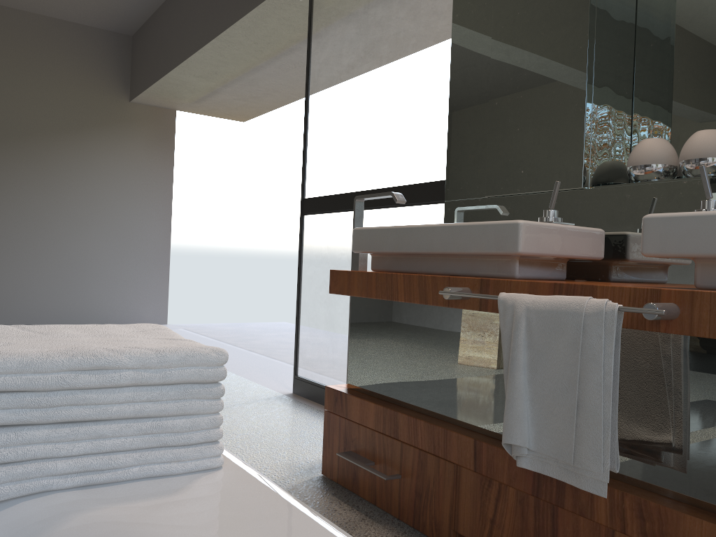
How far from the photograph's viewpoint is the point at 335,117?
5.84m

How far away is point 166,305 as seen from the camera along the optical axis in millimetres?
6685

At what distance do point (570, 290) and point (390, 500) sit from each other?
88 cm

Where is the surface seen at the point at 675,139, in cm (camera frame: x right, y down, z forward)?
(95, -37, 185)

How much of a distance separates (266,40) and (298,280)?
200 centimetres

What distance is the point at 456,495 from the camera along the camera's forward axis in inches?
62.5

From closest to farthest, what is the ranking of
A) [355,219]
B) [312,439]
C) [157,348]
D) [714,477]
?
[157,348] < [714,477] < [355,219] < [312,439]

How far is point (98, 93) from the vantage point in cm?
625

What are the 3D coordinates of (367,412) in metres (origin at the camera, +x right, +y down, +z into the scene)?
(0.03, 0.47, 1.92)

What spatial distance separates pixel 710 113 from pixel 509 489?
120 cm

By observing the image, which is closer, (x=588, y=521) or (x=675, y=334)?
(x=675, y=334)

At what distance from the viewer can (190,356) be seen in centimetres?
64

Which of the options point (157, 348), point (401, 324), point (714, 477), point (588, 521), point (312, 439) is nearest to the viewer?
point (157, 348)

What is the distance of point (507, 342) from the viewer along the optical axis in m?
1.35

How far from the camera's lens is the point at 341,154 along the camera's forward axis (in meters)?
5.74

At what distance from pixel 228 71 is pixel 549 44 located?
12.5ft

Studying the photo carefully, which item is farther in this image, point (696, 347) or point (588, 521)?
point (588, 521)

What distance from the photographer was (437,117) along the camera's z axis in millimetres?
4934

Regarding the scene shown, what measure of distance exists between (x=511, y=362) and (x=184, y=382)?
850mm

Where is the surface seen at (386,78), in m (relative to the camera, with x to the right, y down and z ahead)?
(0.24, -1.58, 5.35)

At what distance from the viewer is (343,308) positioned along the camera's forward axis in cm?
551

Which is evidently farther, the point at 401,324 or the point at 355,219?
the point at 355,219

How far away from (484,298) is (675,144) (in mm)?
888
